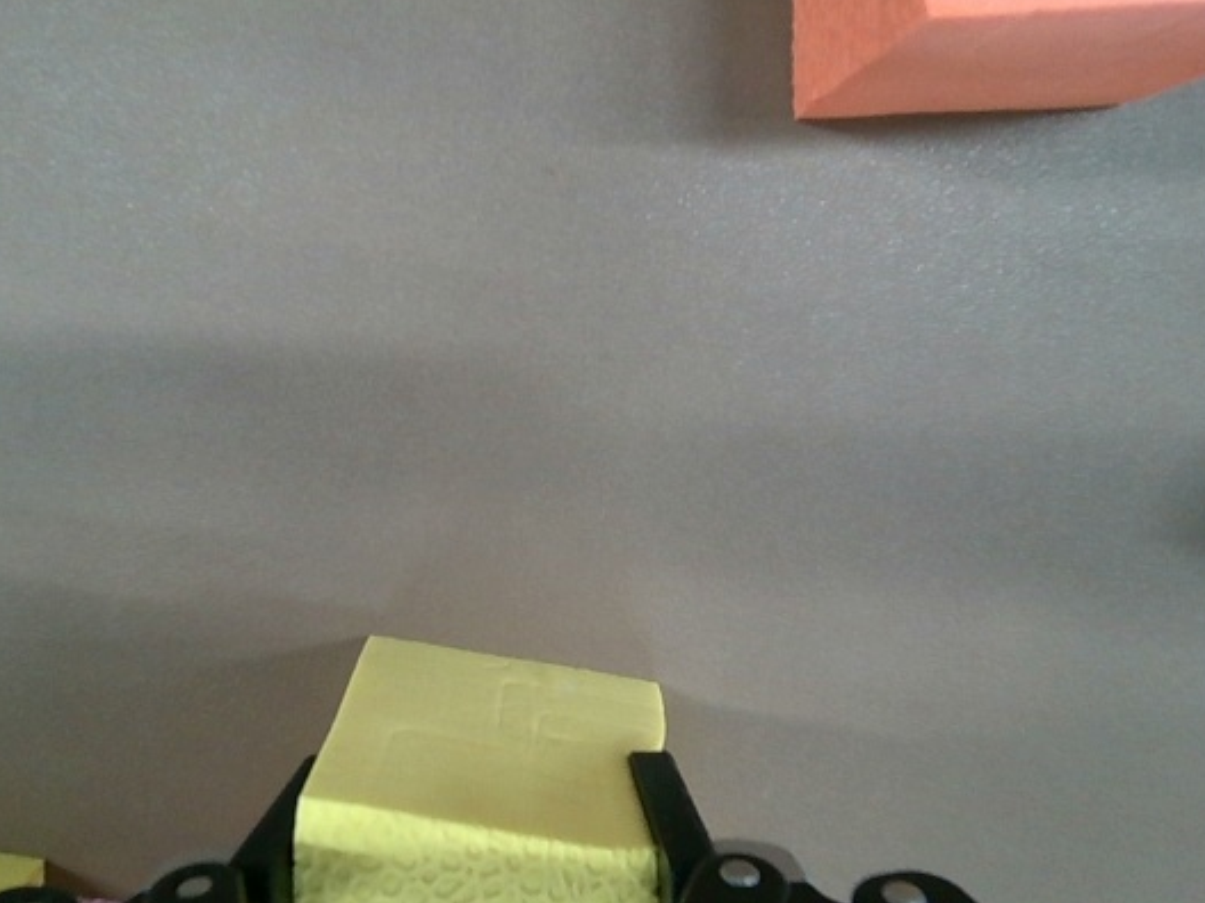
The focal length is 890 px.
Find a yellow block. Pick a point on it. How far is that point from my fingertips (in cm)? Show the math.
Where the fingertips would meet: at (487, 792), depth ≈ 16.4 cm
Yellow block: at (478, 860), depth ≈ 12.2 cm
Forward = object depth − fingertip depth = 12.2 − 16.4 = -4.2 cm
Right of the fingertips ≈ 0.1 cm
Down from the fingertips ≈ -0.6 cm
Total distance = √(forward² + right² + down²) = √((-4.2)² + 0.1² + (-0.6)²) = 4.2 cm
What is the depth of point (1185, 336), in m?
0.172
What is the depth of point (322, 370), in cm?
17.2
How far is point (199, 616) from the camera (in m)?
0.182
